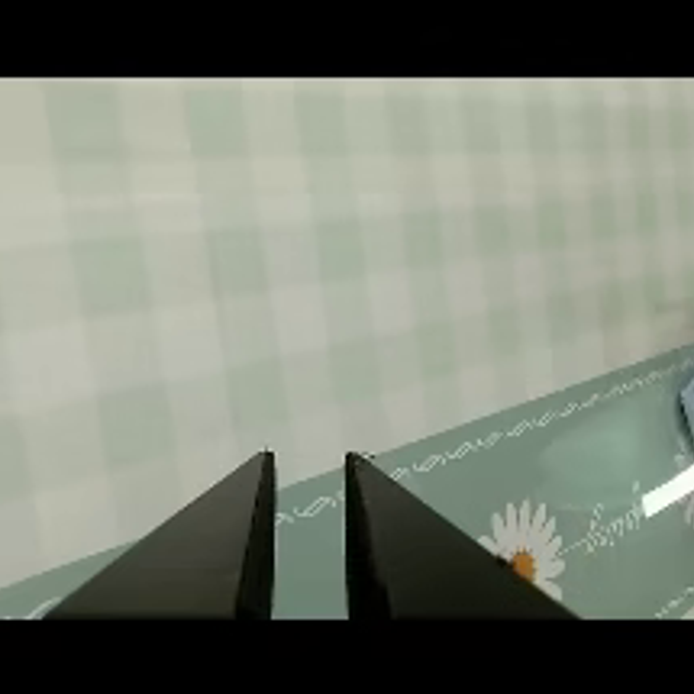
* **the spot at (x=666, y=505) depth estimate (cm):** 74.5
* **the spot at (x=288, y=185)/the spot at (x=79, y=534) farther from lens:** spot at (x=288, y=185)
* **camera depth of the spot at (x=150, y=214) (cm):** 40.6
